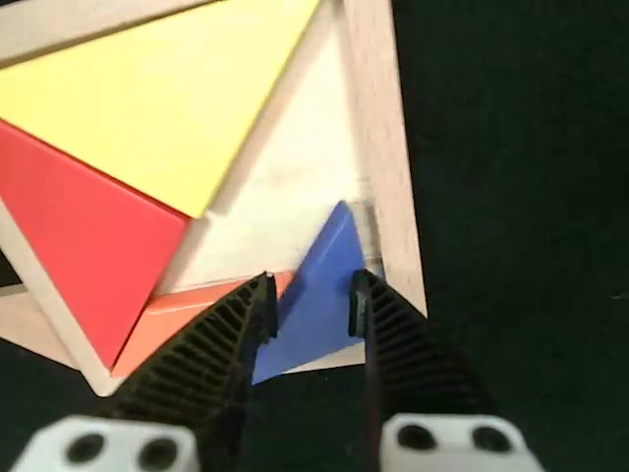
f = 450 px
For the yellow triangle near (166, 88) versus the point at (304, 221), closer to the camera is the yellow triangle near (166, 88).
Measured from the camera, the point at (626, 159) is 0.121 meters away.
The point at (296, 107) has a depth from the camera of 0.117 meters.
From where the picture was taken, the point at (495, 261) is about 0.137 meters away.
